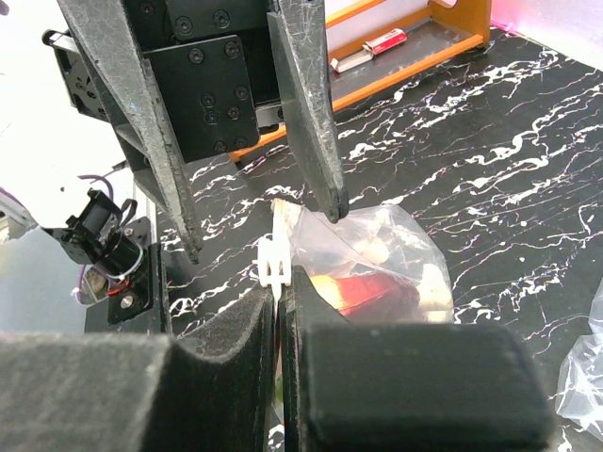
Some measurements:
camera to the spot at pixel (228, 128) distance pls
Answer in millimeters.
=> about 173 millimeters
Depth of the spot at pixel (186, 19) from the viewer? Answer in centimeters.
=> about 14.3 centimeters
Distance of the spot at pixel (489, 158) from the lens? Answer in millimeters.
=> about 493 millimeters
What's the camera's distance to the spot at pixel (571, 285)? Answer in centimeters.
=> about 36.3 centimeters
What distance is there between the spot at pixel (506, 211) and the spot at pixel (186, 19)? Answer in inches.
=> about 16.4 inches
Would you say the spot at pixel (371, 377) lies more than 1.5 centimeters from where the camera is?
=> yep
